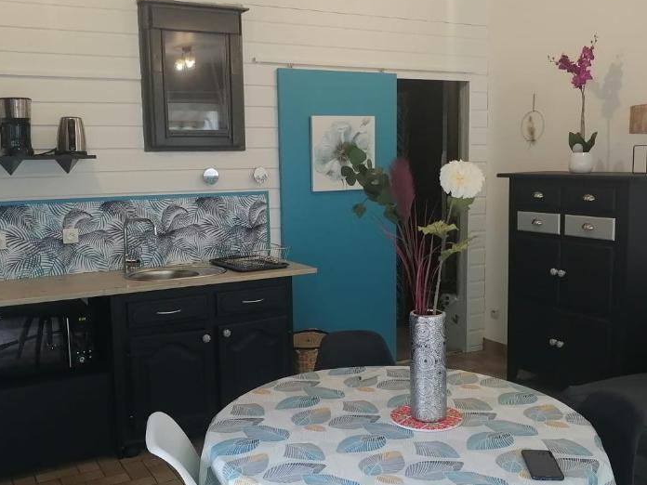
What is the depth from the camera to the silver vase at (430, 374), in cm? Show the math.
Opposite edges: (426, 314), (429, 423)
Actual size across the line of sight ~ 31.3 cm
Apparent size = sqrt((429 - 426)**2 + (423 - 314)**2) = 109 px
Focal length ~ 730 px
Depth = focal length * actual size / apparent size = 730 * 31.3 / 109 = 209.6 cm
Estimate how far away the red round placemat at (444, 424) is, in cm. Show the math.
Opposite edges: (390, 417), (462, 421)
Actual size across the line of sight ~ 20.8 cm
Apparent size = sqrt((462 - 390)**2 + (421 - 417)**2) = 72 px
Depth = focal length * actual size / apparent size = 730 * 20.8 / 72 = 210.9 cm
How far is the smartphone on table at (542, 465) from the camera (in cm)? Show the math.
Opposite edges: (521, 450), (563, 479)
Actual size across the line of sight ~ 12.4 cm
Apparent size = sqrt((563 - 521)**2 + (479 - 450)**2) = 51 px
Depth = focal length * actual size / apparent size = 730 * 12.4 / 51 = 177.5 cm
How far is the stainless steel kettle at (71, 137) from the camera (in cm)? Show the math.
Opposite edges: (71, 116), (71, 153)
Actual size across the line of sight ~ 19.0 cm
Apparent size = 153 - 116 = 37 px
Depth = focal length * actual size / apparent size = 730 * 19.0 / 37 = 374.9 cm
